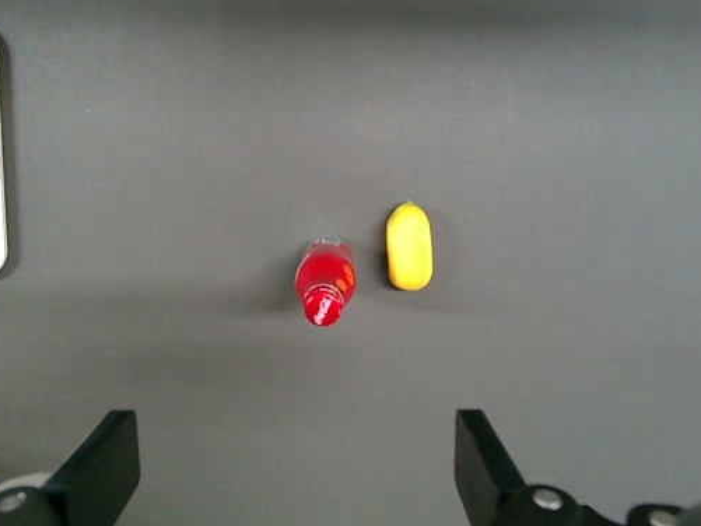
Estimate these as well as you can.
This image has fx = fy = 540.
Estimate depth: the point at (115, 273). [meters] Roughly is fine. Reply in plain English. The camera sees the point at (115, 273) at a depth of 0.57 meters.
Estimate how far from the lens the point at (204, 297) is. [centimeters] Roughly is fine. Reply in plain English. The camera is separated from the point at (204, 297) by 58 centimeters.
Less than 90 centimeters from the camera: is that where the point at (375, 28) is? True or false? true
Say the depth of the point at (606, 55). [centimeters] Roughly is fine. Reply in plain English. The point at (606, 55) has a depth from the camera of 55 centimeters.
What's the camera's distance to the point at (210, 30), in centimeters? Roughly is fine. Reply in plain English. The range from the camera to the point at (210, 30) is 52 centimeters.
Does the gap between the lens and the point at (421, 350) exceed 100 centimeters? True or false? false
